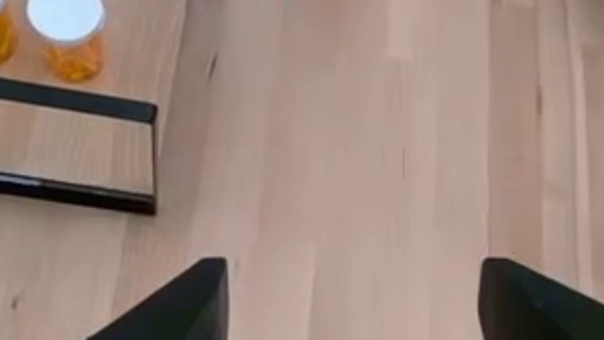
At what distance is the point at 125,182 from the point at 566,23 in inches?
17.30

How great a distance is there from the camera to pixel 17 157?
0.43 m

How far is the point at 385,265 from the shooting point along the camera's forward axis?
0.51 m

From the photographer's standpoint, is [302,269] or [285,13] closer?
[302,269]

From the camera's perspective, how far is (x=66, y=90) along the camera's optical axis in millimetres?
310

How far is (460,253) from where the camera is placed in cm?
52.5

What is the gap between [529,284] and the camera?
0.316 ft

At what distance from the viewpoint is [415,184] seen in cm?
53.7

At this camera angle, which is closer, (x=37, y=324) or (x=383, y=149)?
(x=37, y=324)

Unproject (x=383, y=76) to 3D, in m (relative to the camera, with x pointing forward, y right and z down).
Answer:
(0.564, 0.069, -0.080)

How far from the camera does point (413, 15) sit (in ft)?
1.95

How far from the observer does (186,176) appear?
49.7 cm

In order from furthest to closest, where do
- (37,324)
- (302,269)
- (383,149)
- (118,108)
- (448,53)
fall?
1. (448,53)
2. (383,149)
3. (302,269)
4. (37,324)
5. (118,108)

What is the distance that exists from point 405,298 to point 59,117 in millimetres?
285

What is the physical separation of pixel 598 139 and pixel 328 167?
0.835 feet

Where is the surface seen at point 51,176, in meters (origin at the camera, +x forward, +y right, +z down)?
(0.429, -0.165, 0.004)

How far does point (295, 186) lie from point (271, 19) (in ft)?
0.49

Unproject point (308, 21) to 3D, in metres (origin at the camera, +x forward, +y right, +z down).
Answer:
(0.566, 0.005, -0.127)

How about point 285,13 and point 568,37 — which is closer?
point 285,13

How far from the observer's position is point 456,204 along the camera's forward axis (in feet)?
1.77

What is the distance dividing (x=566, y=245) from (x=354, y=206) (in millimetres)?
183

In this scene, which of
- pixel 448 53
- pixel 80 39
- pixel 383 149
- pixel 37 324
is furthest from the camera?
pixel 448 53

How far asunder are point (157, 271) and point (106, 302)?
41mm
